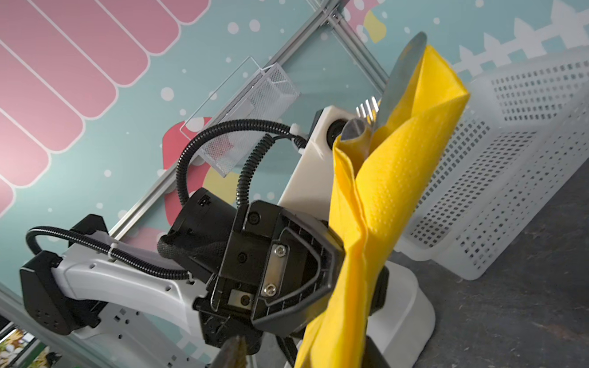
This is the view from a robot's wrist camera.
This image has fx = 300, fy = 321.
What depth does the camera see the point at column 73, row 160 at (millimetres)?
I'd estimate 706 millimetres.
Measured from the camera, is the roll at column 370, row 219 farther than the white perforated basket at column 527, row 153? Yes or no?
No.
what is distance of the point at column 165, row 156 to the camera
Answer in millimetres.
Maybe 752 millimetres.
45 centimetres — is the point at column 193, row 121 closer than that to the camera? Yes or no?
No.
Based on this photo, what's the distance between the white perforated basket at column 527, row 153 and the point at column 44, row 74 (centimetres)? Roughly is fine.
About 92 centimetres apart.
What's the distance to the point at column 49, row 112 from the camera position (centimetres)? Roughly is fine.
That's 69 centimetres.
